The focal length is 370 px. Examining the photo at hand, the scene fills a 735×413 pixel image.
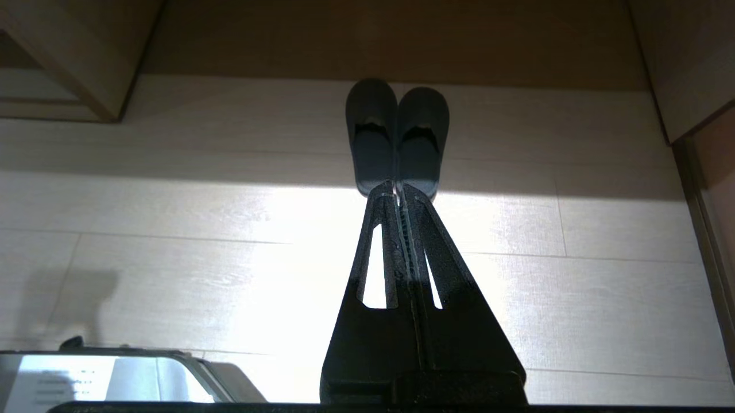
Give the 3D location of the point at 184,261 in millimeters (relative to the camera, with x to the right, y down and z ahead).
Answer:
(-340, 102, 686)

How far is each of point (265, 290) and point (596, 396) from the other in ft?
1.915

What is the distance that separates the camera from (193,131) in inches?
31.06

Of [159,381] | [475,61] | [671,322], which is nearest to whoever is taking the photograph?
[159,381]

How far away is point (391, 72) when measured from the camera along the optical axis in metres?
0.840

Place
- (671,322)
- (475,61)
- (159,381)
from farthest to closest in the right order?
1. (475,61)
2. (671,322)
3. (159,381)

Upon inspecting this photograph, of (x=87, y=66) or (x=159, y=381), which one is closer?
(x=159, y=381)

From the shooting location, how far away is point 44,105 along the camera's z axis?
748mm

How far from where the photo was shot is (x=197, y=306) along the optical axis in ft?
2.154

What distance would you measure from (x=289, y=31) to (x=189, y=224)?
0.511 meters

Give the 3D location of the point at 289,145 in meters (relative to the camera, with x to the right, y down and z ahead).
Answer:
(-0.163, -0.129, 0.775)

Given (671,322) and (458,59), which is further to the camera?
(458,59)

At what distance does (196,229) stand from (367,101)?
42.3 cm

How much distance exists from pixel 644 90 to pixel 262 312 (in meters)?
0.941

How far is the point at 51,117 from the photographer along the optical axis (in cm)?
78.9

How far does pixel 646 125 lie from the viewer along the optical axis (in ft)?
2.578

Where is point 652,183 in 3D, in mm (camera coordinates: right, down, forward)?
(577, -47, 736)

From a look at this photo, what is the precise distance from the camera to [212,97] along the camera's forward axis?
821 millimetres

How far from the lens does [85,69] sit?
0.692 m

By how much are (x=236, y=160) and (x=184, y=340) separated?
35.5cm

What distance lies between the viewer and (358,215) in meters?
0.713

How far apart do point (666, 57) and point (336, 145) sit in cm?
73.0
